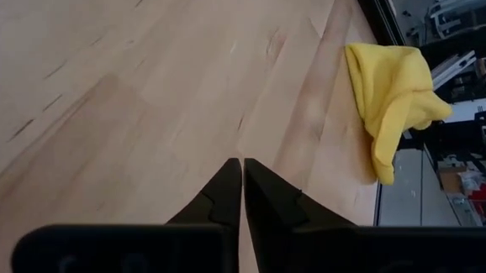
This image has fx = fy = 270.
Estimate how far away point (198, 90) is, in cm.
17.5
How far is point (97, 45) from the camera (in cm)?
13.4
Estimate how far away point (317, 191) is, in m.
0.26
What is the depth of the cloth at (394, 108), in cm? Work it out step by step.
Real size: about 10.7 cm
Endpoints: (359, 117), (438, 97)
Apparent size = sqrt((438 - 359)^2 + (117 - 97)^2) = 81 px
Depth = focal length * real size / apparent size = 270 * 10.7 / 81 = 35.7 cm
